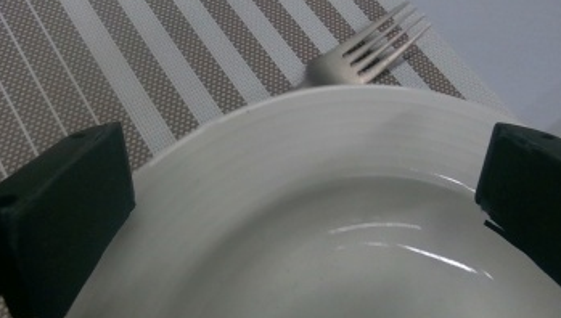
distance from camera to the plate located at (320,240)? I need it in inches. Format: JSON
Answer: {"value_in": 5}
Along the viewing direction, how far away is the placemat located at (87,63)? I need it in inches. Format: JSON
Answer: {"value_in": 6}
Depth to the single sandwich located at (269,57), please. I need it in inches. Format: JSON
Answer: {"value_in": null}
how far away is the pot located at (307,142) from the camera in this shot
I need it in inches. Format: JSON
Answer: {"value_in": null}
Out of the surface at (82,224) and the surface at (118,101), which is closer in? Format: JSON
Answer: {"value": "surface at (82,224)"}
